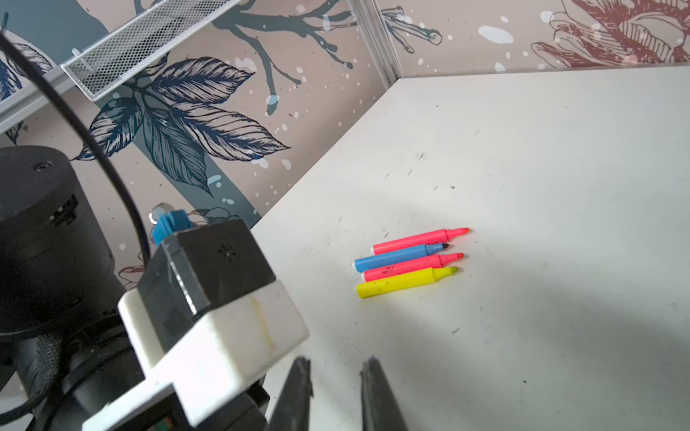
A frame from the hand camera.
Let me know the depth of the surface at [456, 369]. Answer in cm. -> roughly 31.8cm
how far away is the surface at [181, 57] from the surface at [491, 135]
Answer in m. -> roughly 0.532m
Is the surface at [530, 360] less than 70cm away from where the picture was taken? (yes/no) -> yes
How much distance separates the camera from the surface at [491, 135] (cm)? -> roughly 49.4cm
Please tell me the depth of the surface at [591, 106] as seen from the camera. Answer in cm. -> roughly 43.7cm
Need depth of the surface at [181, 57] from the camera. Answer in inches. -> roughly 22.2in
